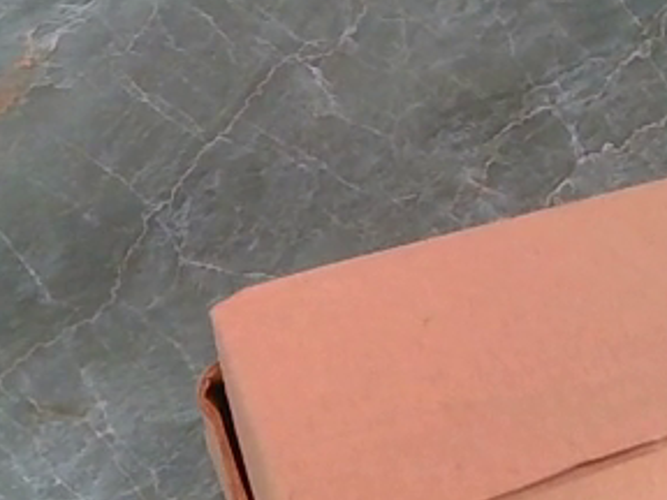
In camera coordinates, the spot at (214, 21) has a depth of 8.5in.
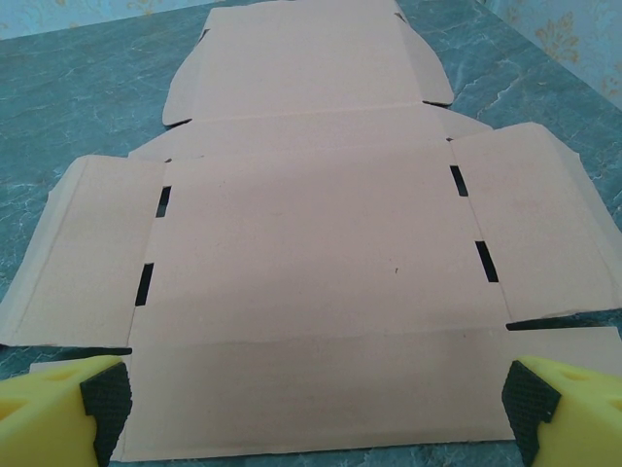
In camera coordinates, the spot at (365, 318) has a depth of 5.9in.
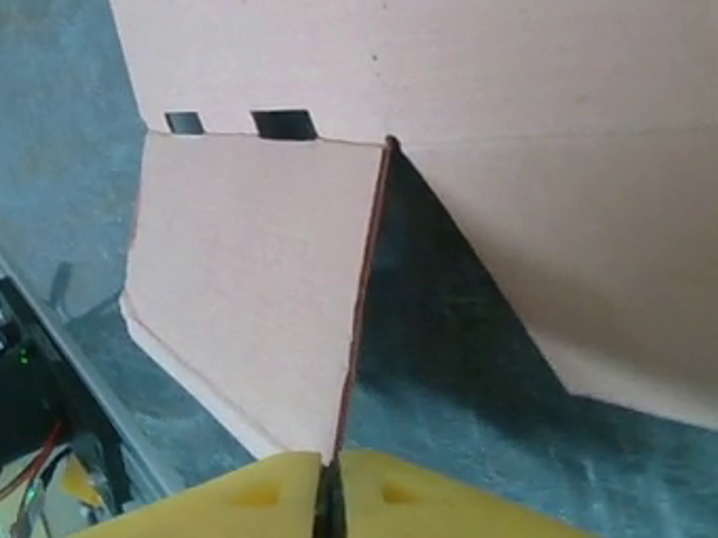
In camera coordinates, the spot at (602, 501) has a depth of 5.3in.
